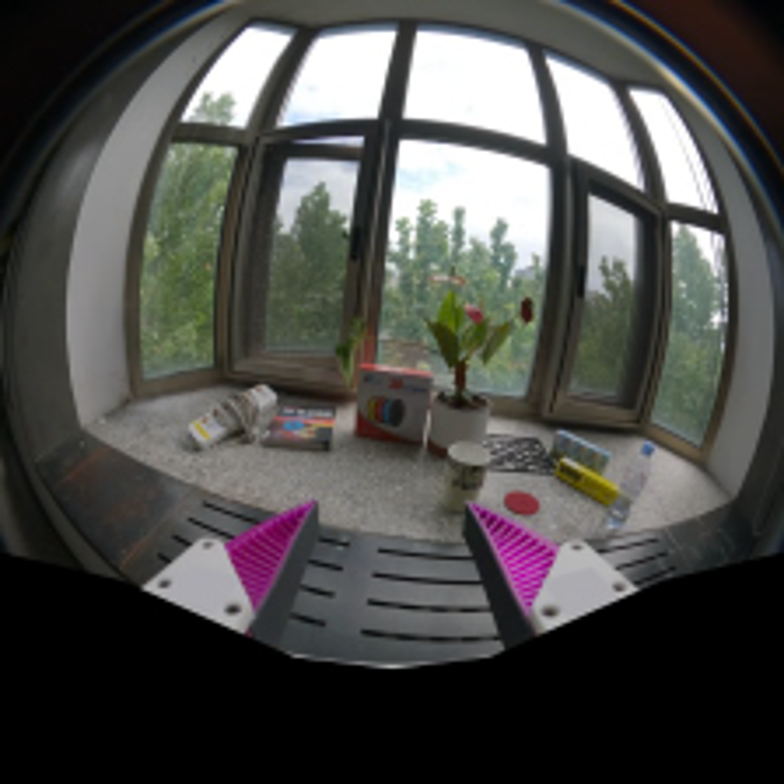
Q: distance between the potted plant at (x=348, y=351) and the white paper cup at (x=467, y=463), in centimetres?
~42.3 cm
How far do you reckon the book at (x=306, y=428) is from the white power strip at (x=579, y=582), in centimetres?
~86.4 cm
